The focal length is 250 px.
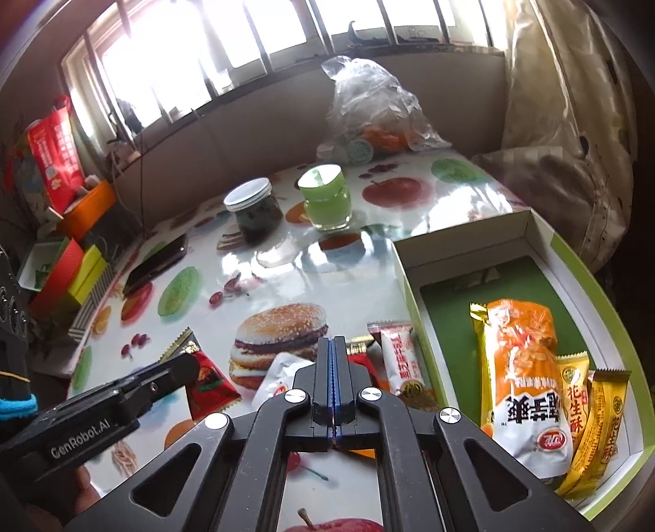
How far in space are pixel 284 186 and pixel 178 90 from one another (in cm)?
39.8

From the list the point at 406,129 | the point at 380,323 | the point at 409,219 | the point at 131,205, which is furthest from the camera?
the point at 131,205

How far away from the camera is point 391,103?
31.7 centimetres

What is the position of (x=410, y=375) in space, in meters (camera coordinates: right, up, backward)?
(0.050, -0.058, -0.137)

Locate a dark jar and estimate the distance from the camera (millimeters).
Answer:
[254, 213], 319 millimeters

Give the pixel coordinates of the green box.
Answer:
(414, 295)

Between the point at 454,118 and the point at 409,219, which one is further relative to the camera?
the point at 454,118

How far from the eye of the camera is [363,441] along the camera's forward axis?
0.066m

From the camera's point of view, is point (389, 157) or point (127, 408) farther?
point (389, 157)

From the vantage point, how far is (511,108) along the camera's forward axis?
0.370 metres

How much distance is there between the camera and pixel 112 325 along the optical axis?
31.3 cm

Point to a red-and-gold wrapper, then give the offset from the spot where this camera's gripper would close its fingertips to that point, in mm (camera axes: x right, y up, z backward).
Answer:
[360, 352], offset (22, -14, -37)

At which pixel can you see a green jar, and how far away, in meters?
(328, 197), 0.265 meters

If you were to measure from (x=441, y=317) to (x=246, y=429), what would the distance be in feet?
0.513

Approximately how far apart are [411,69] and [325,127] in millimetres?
245

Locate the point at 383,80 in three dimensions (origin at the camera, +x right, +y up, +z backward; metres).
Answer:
(0.087, 0.306, -0.294)

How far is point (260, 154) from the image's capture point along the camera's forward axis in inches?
20.17

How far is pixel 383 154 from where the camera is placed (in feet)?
1.337

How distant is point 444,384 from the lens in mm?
140

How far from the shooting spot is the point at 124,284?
1.304 feet

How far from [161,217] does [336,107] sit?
526 millimetres
